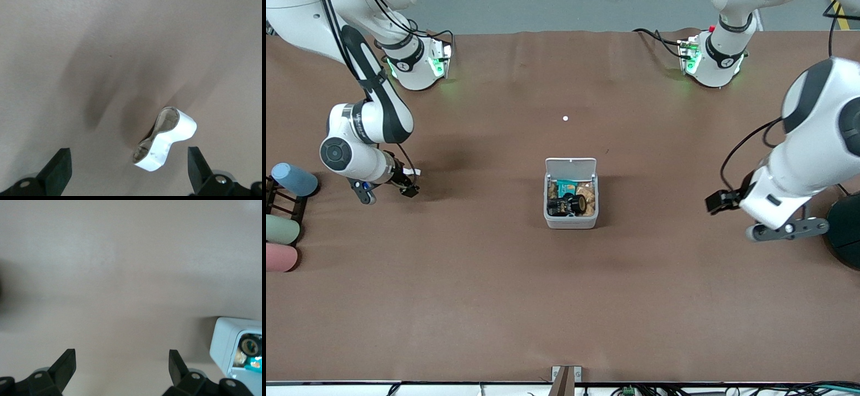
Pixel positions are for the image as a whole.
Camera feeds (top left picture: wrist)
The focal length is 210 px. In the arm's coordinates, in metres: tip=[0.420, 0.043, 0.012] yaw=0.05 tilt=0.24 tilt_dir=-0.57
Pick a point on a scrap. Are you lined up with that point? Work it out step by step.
Scrap: at (165, 140)
Where the gripper would land: (127, 139)
Offset right in the picture ≈ 0.028 m
Offset up in the picture ≈ 0.011 m
Picture right, in the arm's axes = (cos(yaw), sin(yaw)) = (cos(0.05), sin(0.05)) = (0.999, 0.050)
Picture up, in the arm's axes = (-sin(yaw), cos(yaw)) = (-0.050, 0.999)
Move = offset right × picture right + offset up × picture up = 0.028 × (0.999, 0.050) + 0.011 × (-0.050, 0.999) = (0.027, 0.012) m
New position = tip + move = (0.420, 0.043) + (0.027, 0.012) = (0.447, 0.055) m
Distance to move = √(0.027² + 0.012²) = 0.030 m
Lined up (within 0.02 m)? 0.030 ≥ 0.02, so no
